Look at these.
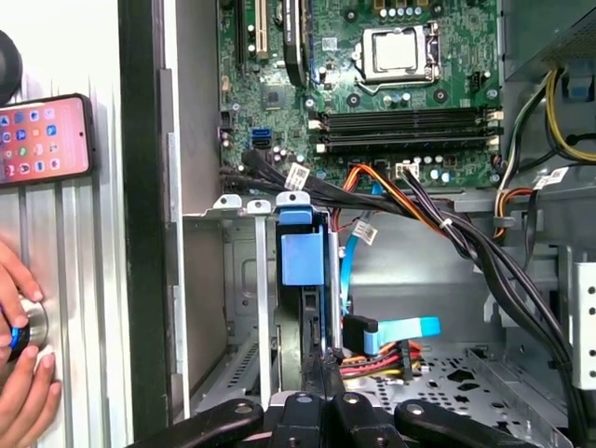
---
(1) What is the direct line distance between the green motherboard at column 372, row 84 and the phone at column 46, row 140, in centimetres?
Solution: 31.4
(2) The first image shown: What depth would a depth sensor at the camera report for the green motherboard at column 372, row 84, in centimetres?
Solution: 32.3
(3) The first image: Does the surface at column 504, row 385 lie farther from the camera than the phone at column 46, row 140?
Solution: No
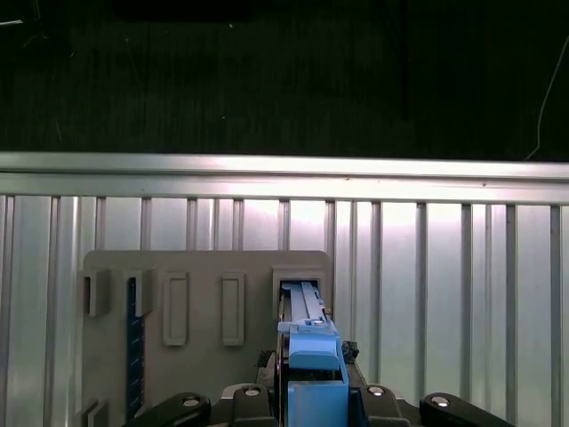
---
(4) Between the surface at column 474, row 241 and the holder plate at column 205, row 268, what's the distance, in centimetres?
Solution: 23.1
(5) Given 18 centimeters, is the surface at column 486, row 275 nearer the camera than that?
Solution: No
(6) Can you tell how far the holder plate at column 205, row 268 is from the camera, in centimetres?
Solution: 29.0
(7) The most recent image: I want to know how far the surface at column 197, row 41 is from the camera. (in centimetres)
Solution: 112.3
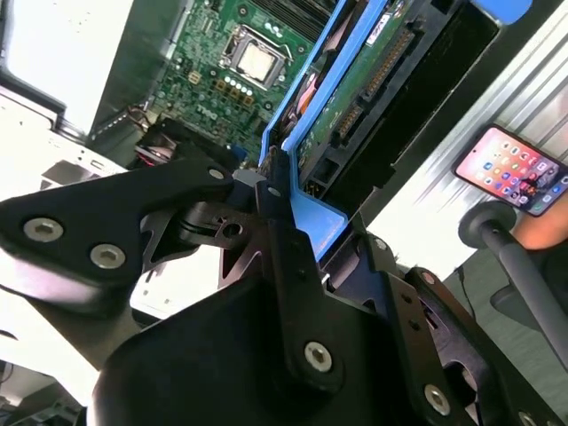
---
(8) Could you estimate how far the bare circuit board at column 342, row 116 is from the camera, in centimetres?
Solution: 12.5
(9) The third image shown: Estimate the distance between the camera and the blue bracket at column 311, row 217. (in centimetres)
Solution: 12.8
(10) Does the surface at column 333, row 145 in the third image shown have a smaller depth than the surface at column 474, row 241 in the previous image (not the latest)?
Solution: Yes
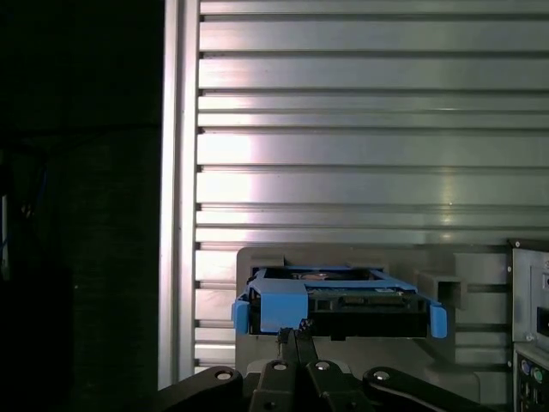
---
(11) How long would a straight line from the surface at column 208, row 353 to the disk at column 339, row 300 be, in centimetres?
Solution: 20.8
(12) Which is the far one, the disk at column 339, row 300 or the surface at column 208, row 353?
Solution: surface at column 208, row 353
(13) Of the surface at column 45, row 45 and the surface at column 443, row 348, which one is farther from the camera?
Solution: surface at column 45, row 45
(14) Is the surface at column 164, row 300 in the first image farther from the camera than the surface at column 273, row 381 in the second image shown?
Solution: Yes
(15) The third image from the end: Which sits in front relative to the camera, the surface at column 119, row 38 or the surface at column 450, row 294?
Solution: surface at column 450, row 294
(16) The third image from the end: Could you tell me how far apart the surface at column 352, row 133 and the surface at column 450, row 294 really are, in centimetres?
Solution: 88.5
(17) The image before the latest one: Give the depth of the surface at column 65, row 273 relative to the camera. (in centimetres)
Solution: 6.1
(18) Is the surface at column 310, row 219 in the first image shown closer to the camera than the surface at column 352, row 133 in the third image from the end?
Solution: Yes
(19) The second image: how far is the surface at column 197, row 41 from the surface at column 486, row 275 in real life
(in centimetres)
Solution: 112.2
